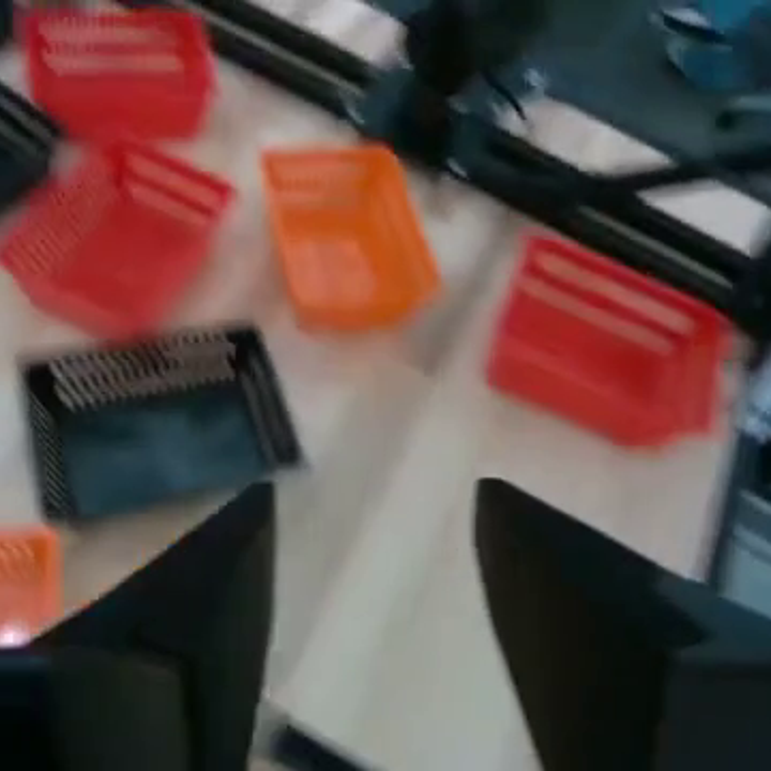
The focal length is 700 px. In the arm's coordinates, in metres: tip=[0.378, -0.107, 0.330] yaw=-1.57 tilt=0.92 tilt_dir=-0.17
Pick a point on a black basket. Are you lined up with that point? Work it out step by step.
Black basket: at (159, 416)
Where the gripper would land if it went straight down: (203, 732)
Error right in the picture ≈ -0.045 m
Error up in the picture ≈ 0.198 m
Picture right, in the arm's axes = (cos(yaw), sin(yaw)) = (cos(-1.57), sin(-1.57)) = (0.001, -1.000)
Picture up, in the arm's axes = (-sin(yaw), cos(yaw)) = (1.000, 0.001)
Move = error right × picture right + error up × picture up = -0.045 × (0.001, -1.000) + 0.198 × (1.000, 0.001) = (0.198, 0.045) m
Target = tip + move = (0.378, -0.107) + (0.198, 0.045) = (0.576, -0.062) m
Distance to move = √(0.198² + 0.045²) = 0.203 m
Lined up (within 0.02 m)? 0.203 ≥ 0.02, so no
